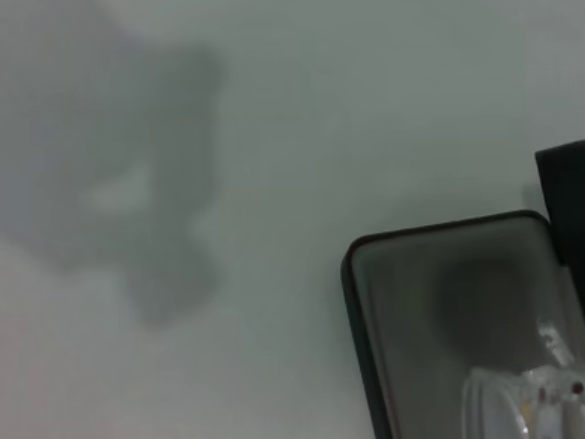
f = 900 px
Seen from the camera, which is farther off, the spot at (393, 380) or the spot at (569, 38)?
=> spot at (569, 38)
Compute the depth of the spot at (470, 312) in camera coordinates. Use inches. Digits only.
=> 10.6
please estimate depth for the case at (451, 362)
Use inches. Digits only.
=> 10.4
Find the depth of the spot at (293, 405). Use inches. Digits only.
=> 10.7
